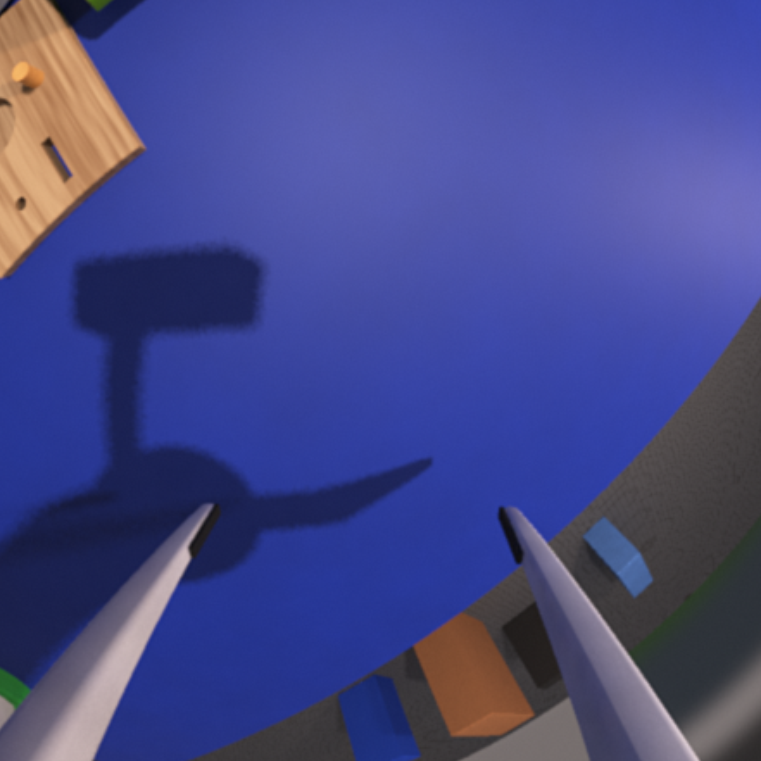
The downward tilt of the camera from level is 62 deg.
